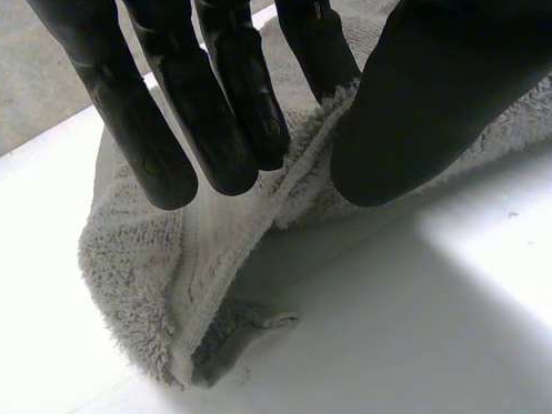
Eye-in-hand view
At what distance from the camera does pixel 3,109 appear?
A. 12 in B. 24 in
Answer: B. 24 in
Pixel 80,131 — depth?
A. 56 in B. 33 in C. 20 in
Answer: C. 20 in
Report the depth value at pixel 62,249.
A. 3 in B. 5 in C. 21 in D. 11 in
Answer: D. 11 in
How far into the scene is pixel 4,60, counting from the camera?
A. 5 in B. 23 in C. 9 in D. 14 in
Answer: B. 23 in
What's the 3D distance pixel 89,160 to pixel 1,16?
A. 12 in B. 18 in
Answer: A. 12 in
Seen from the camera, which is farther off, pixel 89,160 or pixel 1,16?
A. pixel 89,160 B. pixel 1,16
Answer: B. pixel 1,16
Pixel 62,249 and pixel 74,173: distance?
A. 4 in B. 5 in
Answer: B. 5 in
